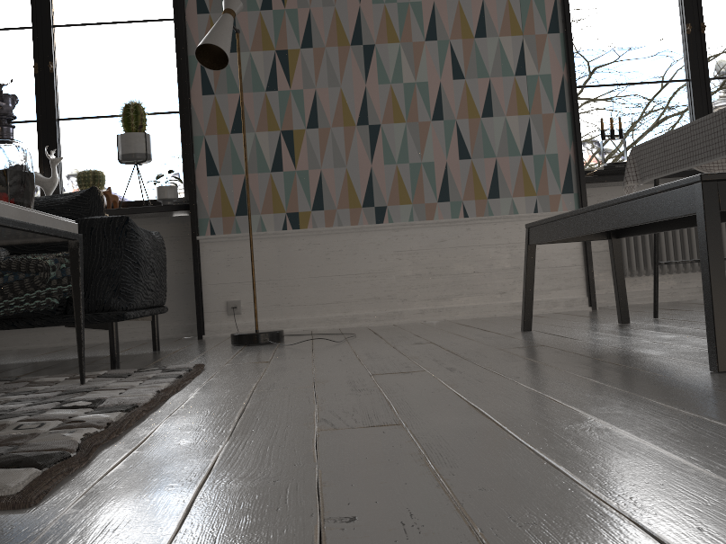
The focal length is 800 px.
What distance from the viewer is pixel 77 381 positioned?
8.01ft

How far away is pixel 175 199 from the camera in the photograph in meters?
4.63

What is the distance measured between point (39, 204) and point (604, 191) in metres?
3.39

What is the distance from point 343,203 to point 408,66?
3.02ft

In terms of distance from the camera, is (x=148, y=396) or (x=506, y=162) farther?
(x=506, y=162)

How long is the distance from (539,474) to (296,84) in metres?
3.95

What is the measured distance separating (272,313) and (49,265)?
189cm

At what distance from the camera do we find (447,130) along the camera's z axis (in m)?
4.76

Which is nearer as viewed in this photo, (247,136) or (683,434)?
(683,434)

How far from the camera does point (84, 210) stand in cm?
357

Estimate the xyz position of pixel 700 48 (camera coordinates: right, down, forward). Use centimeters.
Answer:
(214, -143, 508)

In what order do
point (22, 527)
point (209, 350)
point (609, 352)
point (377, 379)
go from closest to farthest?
point (22, 527) → point (377, 379) → point (609, 352) → point (209, 350)

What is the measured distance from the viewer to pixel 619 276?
3435 mm

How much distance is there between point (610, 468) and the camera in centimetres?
104

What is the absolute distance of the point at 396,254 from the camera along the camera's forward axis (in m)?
4.72

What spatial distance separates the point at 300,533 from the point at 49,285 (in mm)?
2317

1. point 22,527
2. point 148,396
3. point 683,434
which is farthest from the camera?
point 148,396

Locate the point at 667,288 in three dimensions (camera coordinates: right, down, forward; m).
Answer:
(1.93, 0.10, 5.12)

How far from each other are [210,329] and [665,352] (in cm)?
290

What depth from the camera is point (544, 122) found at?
480 centimetres

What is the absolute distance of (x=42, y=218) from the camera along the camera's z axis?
209 cm

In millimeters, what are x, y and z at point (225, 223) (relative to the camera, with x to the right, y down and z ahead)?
(-812, -287, 4659)

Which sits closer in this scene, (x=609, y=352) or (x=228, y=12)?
(x=609, y=352)
